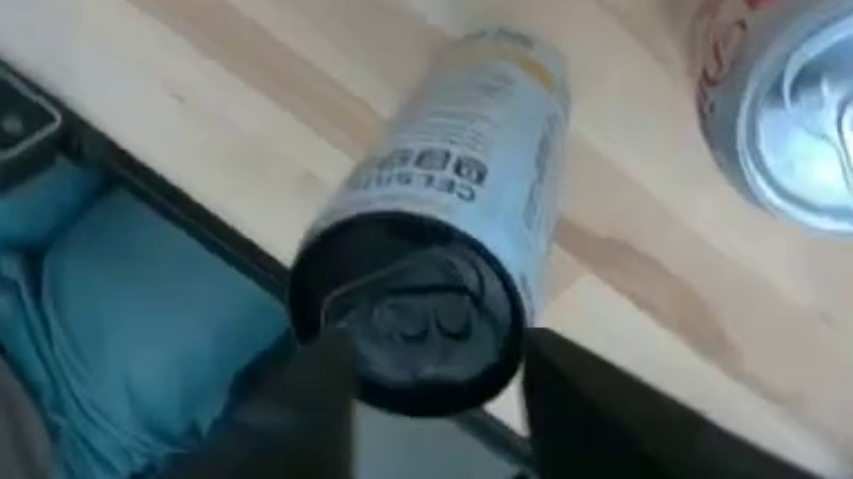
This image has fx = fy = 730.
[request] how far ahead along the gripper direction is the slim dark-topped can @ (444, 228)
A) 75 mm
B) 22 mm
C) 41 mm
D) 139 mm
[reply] C
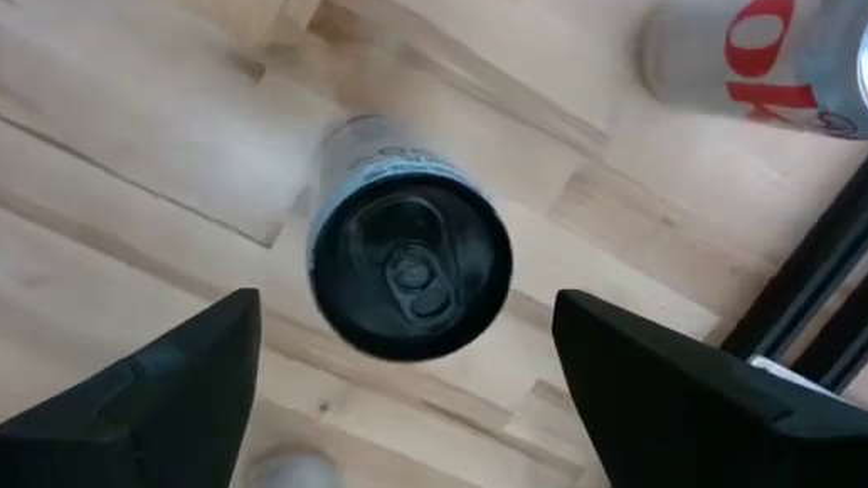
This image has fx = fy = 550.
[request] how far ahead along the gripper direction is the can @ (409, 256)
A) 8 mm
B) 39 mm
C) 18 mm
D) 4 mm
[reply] B
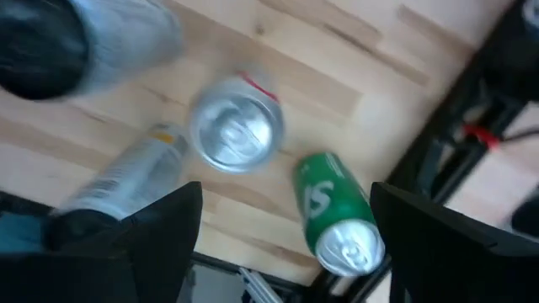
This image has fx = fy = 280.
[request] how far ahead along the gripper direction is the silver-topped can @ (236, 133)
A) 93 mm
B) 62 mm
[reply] B
